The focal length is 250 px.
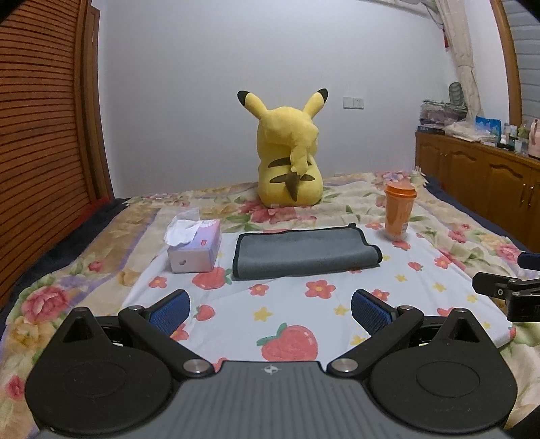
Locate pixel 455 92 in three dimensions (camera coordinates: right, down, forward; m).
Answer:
(1.574, -1.220, 1.465)

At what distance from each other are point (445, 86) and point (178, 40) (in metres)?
2.24

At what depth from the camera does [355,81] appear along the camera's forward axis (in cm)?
157.9

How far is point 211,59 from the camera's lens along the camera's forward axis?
143.9 cm

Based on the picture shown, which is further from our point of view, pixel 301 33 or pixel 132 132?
pixel 132 132

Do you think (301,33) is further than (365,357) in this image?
Yes

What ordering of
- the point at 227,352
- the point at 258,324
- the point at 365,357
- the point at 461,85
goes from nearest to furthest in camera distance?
1. the point at 365,357
2. the point at 227,352
3. the point at 258,324
4. the point at 461,85

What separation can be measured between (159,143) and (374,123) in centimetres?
166.7

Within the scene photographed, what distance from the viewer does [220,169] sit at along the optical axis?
180.1cm

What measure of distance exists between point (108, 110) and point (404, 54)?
95.46 inches

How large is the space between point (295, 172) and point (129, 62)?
5.581ft

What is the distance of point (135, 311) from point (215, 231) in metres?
0.47

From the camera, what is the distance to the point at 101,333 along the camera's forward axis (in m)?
0.07

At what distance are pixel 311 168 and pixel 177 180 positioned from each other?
4.231 feet

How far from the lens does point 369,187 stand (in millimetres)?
1033

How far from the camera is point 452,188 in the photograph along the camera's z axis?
1.43 metres

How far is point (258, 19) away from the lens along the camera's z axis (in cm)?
132.7

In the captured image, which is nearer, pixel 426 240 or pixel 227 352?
pixel 227 352

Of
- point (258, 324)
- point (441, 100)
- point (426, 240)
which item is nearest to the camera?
point (258, 324)

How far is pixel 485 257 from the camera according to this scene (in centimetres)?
48.1

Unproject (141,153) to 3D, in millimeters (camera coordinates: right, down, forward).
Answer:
(-1015, -623, 1678)

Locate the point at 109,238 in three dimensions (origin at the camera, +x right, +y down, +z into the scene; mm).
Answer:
(-496, 13, 645)

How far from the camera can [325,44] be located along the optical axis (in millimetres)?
1446
